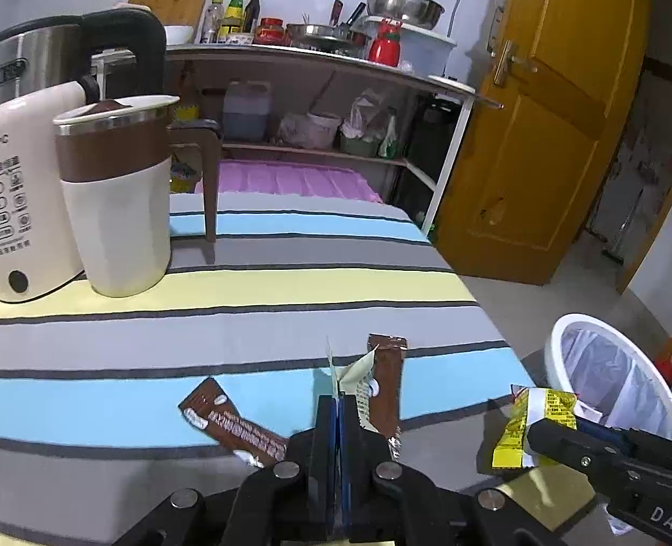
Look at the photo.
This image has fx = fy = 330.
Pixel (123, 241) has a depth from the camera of 0.19 m.
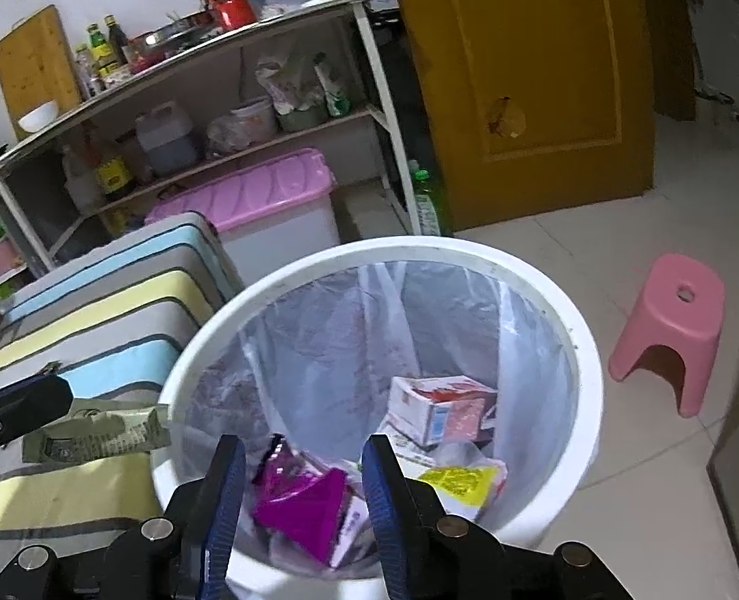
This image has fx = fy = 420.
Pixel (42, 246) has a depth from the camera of 0.91 m.
